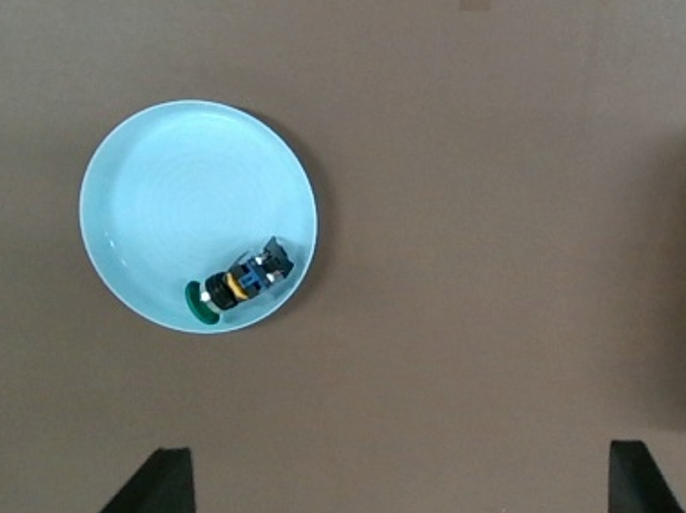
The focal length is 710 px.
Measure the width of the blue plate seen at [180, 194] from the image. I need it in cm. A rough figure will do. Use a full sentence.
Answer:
Measured across, the blue plate seen at [180, 194] comes to 18 centimetres.
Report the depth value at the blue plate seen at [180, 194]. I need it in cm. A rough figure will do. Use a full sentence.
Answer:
The camera is separated from the blue plate seen at [180, 194] by 55 centimetres.
